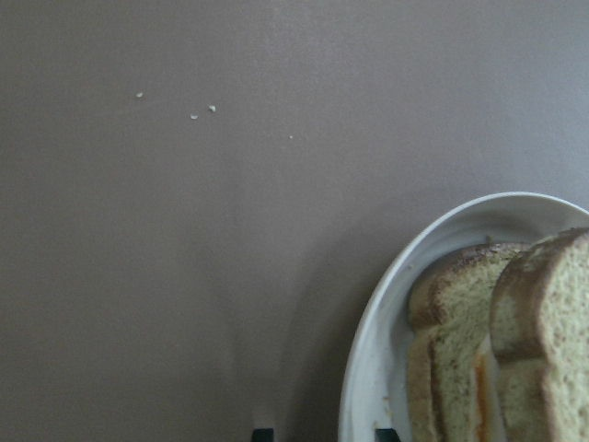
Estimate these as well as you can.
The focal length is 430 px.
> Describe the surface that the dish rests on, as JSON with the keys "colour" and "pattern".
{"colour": "greyish brown", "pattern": "plain"}
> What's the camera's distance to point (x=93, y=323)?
147 mm
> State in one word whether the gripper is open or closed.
Open
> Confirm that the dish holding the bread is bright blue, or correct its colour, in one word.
White
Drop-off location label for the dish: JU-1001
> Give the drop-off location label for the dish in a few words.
Location JU-1001
